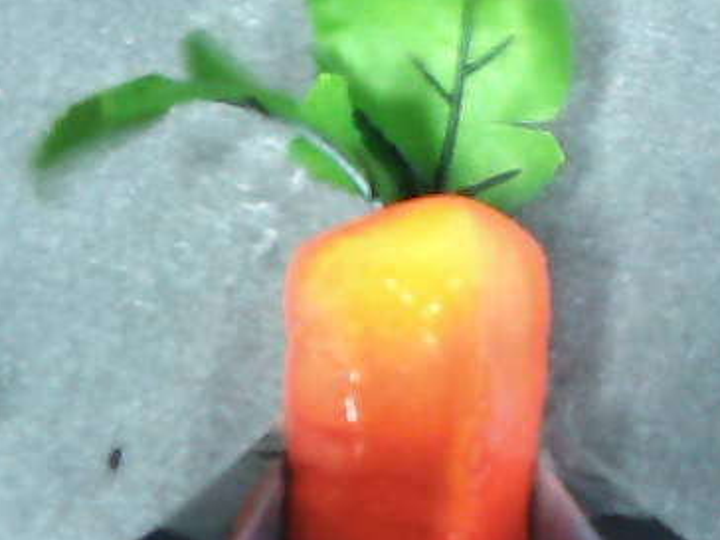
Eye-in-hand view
### Which one is closer up, point (424, 192) or point (641, 34)? Tell me briefly.
Point (424, 192) is in front.

### farther from camera: point (335, 8) or point (285, 186)? Tell me briefly.
I'd go with point (285, 186).

### Is the camera more than 8.3 cm away from point (254, 273)?
Yes.

